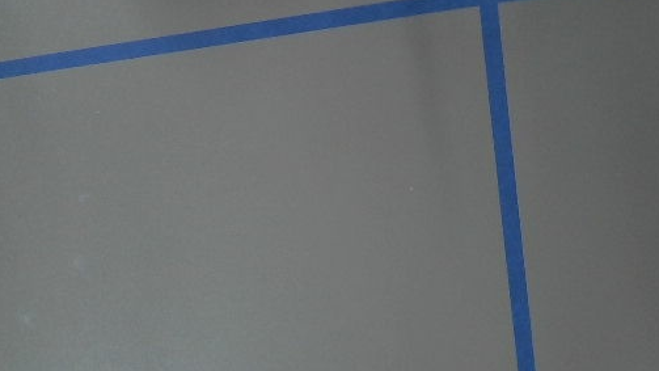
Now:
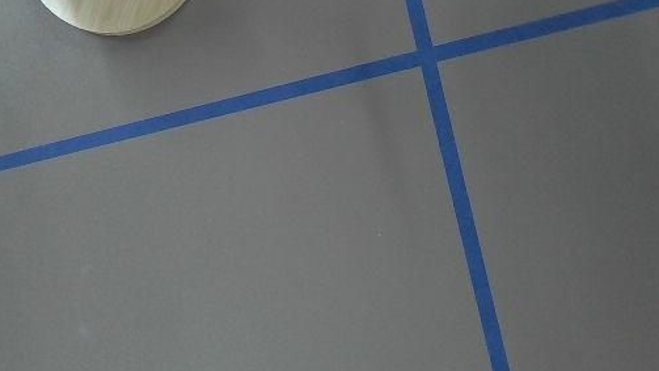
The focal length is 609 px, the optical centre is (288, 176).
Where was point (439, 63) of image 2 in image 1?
[500, 5]
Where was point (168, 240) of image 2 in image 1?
[178, 174]
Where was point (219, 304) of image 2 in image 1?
[229, 248]
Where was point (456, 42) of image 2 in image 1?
out of view
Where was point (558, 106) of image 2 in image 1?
[625, 67]
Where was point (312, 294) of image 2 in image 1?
[331, 246]
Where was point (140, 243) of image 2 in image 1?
[147, 174]
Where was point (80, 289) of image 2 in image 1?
[77, 218]
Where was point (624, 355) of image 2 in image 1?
[654, 338]
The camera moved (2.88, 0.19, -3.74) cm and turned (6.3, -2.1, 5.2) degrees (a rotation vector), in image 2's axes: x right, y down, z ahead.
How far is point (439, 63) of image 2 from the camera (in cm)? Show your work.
In image 1: (500, 5)
Lens distortion: small
Without the rotation = (500, 5) rotated by (-6.3, 2.1, -5.2) degrees = (506, 54)
Parallax in x = 506 - 439 = 67 px
Pixels from centre = 506 - 288 = 218 px
Depth = (focal length * move right - pixels from centre * move ahead) / parallax = (609 * 2.88 - 218 * (-3.74)) / 67 = (1753.92 - (-815.32)) / 67 = 2569.24 / 67 = 38.3 cm
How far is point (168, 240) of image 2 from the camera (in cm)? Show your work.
In image 1: (178, 174)
Lens distortion: small
Without the rotation = (178, 174) rotated by (-6.3, 2.1, -5.2) degrees = (204, 250)
Parallax in x = 204 - 168 = 36 px
Pixels from centre = 204 - 288 = -84 px
Depth = (focal length * move right - pixels from centre * move ahead) / parallax = (609 * 2.88 - (-84) * (-3.74)) / 36 = (1753.92 - 314.16) / 36 = 1439.76 / 36 = 40.0 cm
